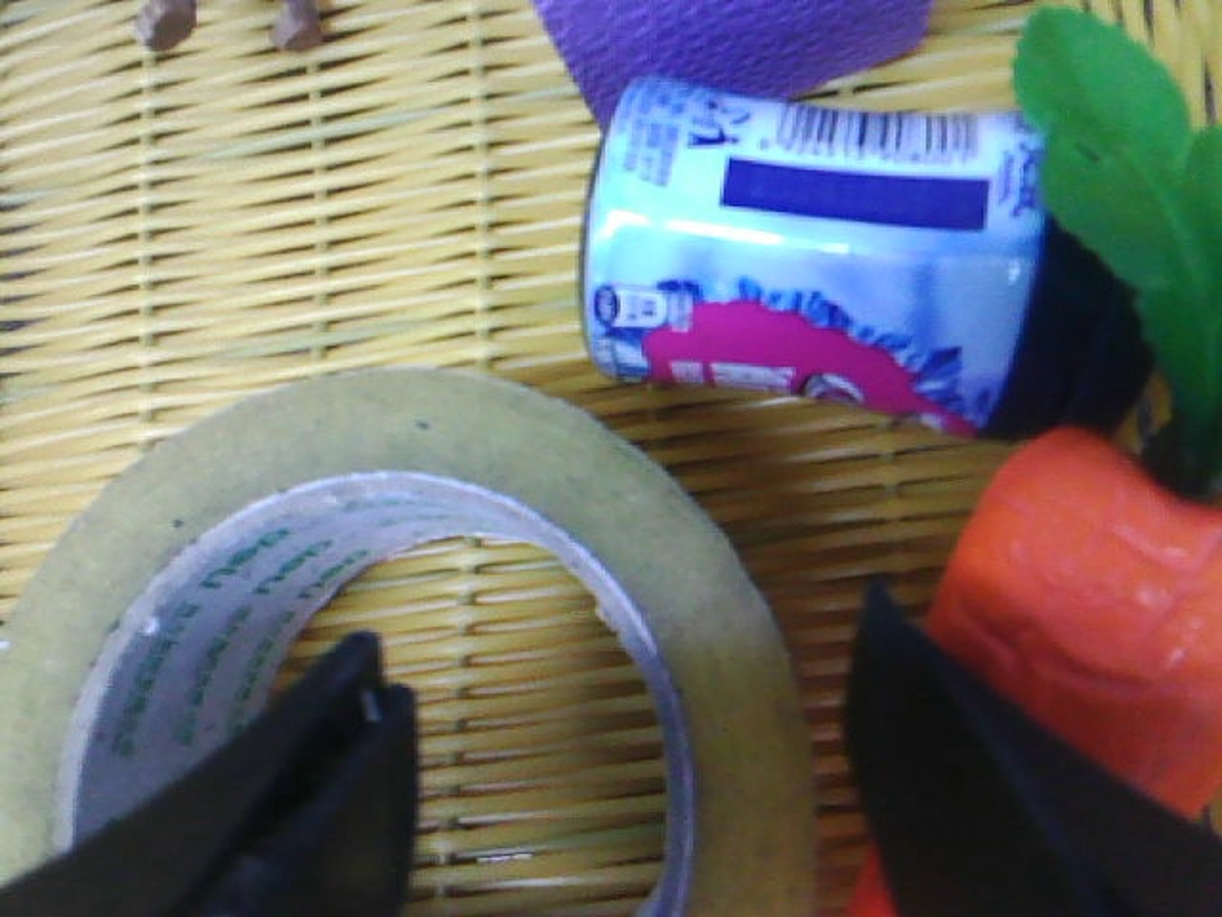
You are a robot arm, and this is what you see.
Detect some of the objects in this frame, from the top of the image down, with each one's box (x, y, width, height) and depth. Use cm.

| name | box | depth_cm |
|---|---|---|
| red toy carrot | [928, 10, 294, 808] | 10.7 |
| blue cylindrical container | [582, 78, 567, 359] | 12.6 |
| clear tape roll | [0, 369, 813, 548] | 12.9 |

